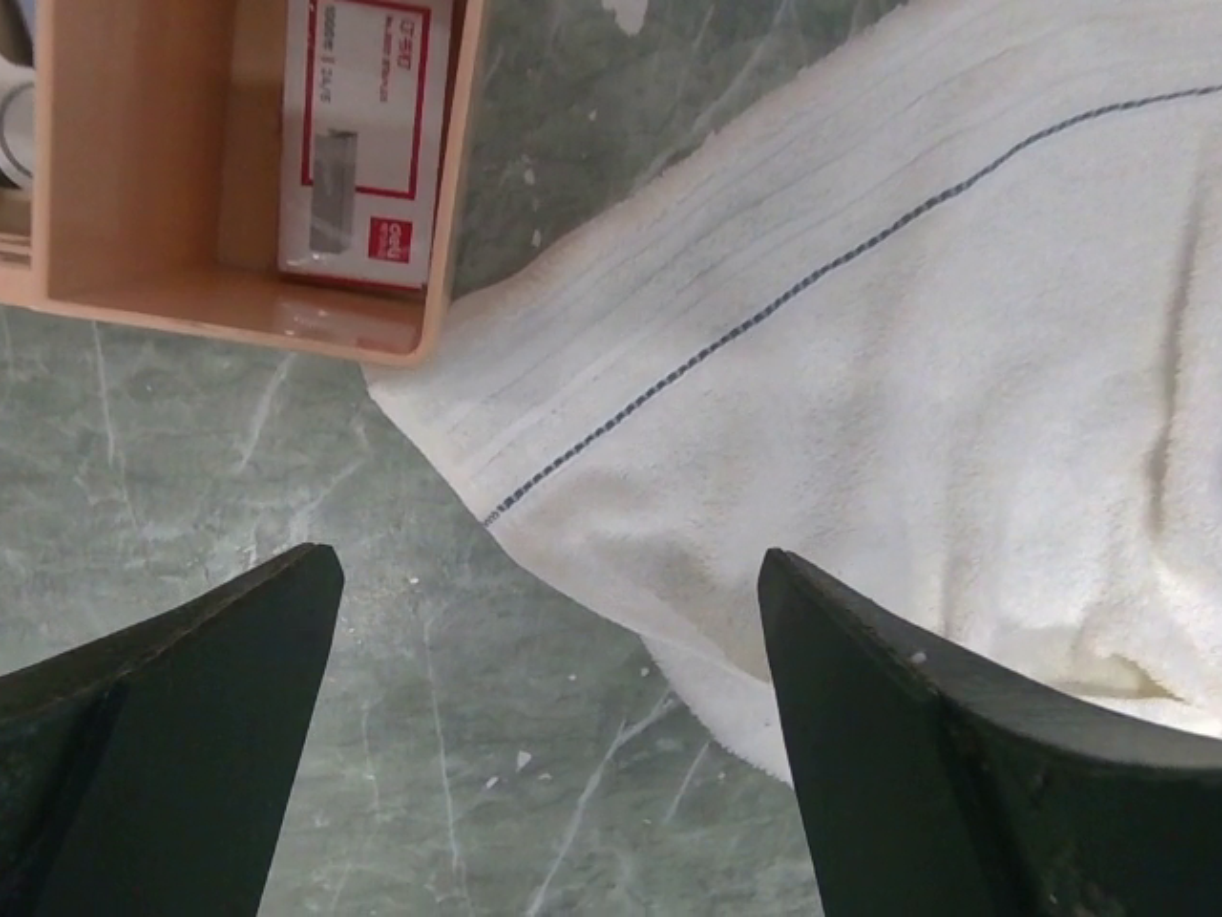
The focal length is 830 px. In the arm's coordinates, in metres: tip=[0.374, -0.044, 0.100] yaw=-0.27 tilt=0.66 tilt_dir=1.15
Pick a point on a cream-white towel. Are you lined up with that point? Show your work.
Cream-white towel: at (883, 354)
Going straight down, the gripper lands at: (525, 451)
Offset right in the image ≈ 0.105 m
Offset up in the image ≈ 0.027 m
Image right, in the arm's axes = (cos(yaw), sin(yaw)) = (cos(-0.27), sin(-0.27)) = (0.964, -0.267)
Image up, in the arm's axes = (-sin(yaw), cos(yaw)) = (0.267, 0.964)
Move = offset right × image right + offset up × image up = 0.105 × (0.964, -0.267) + 0.027 × (0.267, 0.964) = (0.108, -0.002) m
Goal = tip + move = (0.374, -0.044) + (0.108, -0.002) = (0.482, -0.046) m
Length of the move = √(0.108² + (-0.002)²) = 0.108 m
Lined up (within 0.02 m)? 0.108 ≥ 0.02, so no
